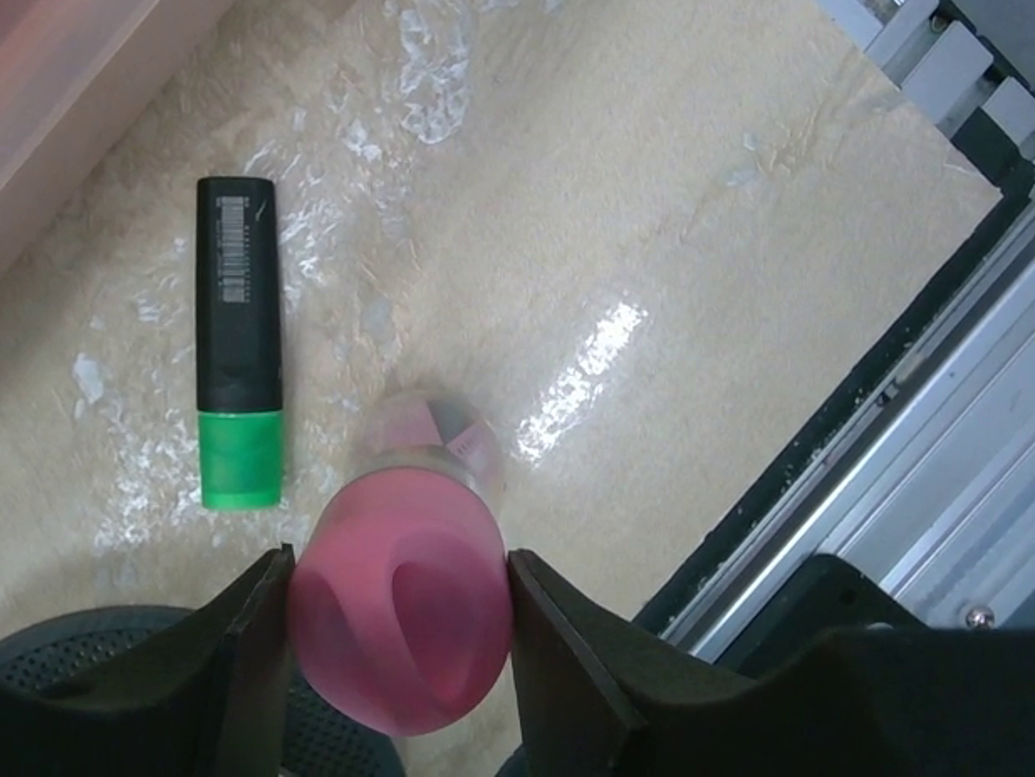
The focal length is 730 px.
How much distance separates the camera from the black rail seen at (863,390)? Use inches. 10.3 in or so.
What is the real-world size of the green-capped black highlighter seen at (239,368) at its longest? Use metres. It measures roughly 0.104 m.
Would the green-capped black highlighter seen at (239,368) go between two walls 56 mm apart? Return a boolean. true
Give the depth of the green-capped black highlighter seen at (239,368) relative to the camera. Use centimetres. The camera is 22.8 cm from the green-capped black highlighter seen at (239,368).
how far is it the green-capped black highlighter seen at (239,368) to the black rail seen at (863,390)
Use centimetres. It's about 22.0 cm.
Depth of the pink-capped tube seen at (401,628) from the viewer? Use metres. The pink-capped tube seen at (401,628) sits about 0.123 m away.
